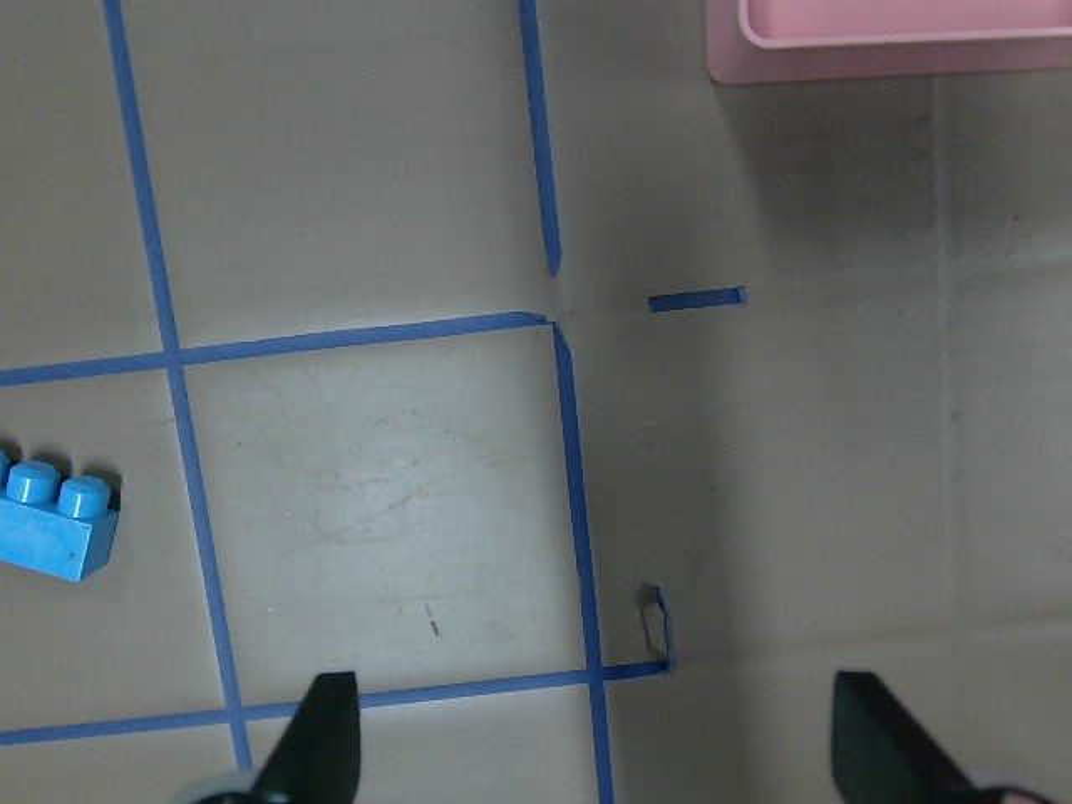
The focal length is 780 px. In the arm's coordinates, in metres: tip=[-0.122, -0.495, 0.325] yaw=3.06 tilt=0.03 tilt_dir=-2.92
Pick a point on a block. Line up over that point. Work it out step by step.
Block: pixel (57, 526)
Where the gripper would land: (549, 440)
Offset right in the image ≈ -0.297 m
Offset up in the image ≈ -0.039 m
Image right, in the arm's axes = (cos(yaw), sin(yaw)) = (cos(3.06), sin(3.06)) = (-0.997, 0.082)
Image up, in the arm's axes = (-sin(yaw), cos(yaw)) = (-0.082, -0.997)
Move = offset right · image right + offset up · image up = -0.297 · (-0.997, 0.082) + (-0.039) · (-0.082, -0.997) = (0.299, 0.015) m
Target = tip + move = (-0.122, -0.495) + (0.299, 0.015) = (0.177, -0.480) m
Length of the move = √(0.299² + 0.015²) = 0.299 m
Lined up before the move (within 0.02 m)? 0.299 ≥ 0.02, so no
